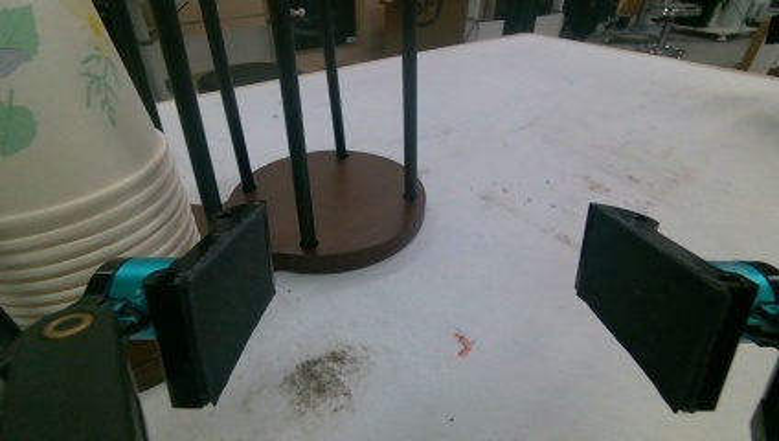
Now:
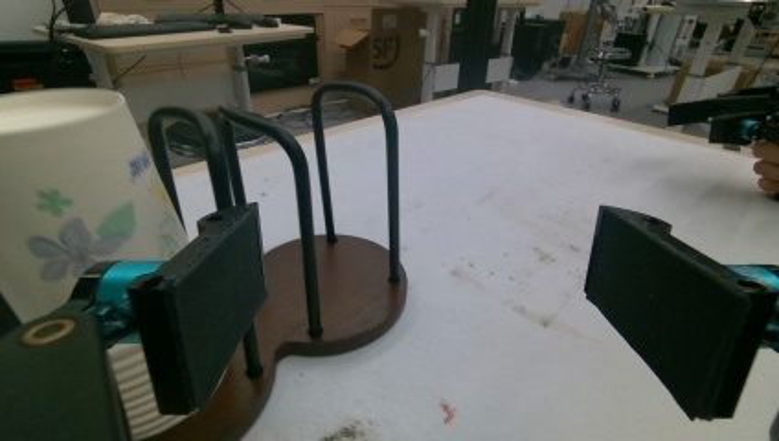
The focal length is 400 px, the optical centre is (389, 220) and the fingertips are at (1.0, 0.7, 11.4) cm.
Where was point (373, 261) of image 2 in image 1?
[389, 178]
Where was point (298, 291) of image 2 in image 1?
[296, 203]
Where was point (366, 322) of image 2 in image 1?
[372, 238]
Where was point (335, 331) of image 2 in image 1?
[333, 245]
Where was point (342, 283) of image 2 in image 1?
[349, 198]
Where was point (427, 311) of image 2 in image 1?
[447, 234]
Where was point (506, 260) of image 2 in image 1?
[547, 187]
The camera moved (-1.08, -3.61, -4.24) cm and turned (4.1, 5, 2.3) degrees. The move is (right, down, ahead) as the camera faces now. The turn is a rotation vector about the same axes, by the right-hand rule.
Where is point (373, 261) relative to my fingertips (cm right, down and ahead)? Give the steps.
Match in image 1: (389, 178)
Lens distortion: small
Without the rotation = (389, 178) rotated by (-4.1, -5, -2.3) degrees = (353, 207)
Shift in y = 207 - 261 = -54 px
Pixels from centre = 207 - 220 = -13 px
Depth = (focal length × move down - pixels from centre × move ahead) / shift = (400 × (-3.61) - (-13) × (-4.24)) / (-54) = (-1444 - 55.12) / (-54) = -1499.12 / (-54) = 27.8 cm
Right of the camera = (x - centre x) × depth / focal length = (373 - 389) × 27.8 / 400 = -1.1 cm
Down from the camera = (y - centre y) × depth / focal length = (261 - 220) × 27.8 / 400 = 2.8 cm
Offset = (right, down, depth) - fingertips = (-1.1, 2.8, 27.8) - (1.0, 0.7, 11.4) = (-2.1, 2.1, 16.4) cm
Would closing now pinch that exact spot? no
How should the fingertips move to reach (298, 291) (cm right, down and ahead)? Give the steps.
Match in image 1: (296, 203)
Lens distortion: small
Without the rotation = (296, 203) rotated by (-4.1, -5, -2.3) degrees = (258, 236)
Shift in y = 236 - 291 = -55 px
Pixels from centre = 236 - 220 = 16 px
Depth = (focal length × move down - pixels from centre × move ahead) / shift = (400 × (-3.61) - 16 × (-4.24)) / (-55) = (-1444 - (-67.84)) / (-55) = -1376.16 / (-55) = 25.0 cm
Right of the camera = (x - centre x) × depth / focal length = (298 - 389) × 25.0 / 400 = -5.7 cm
Down from the camera = (y - centre y) × depth / focal length = (291 - 220) × 25.0 / 400 = 4.4 cm
Offset = (right, down, depth) - fingertips = (-5.7, 4.4, 25.0) - (1.0, 0.7, 11.4) = (-6.7, 3.7, 13.6) cm
Would closing now pinch that exact spot? no
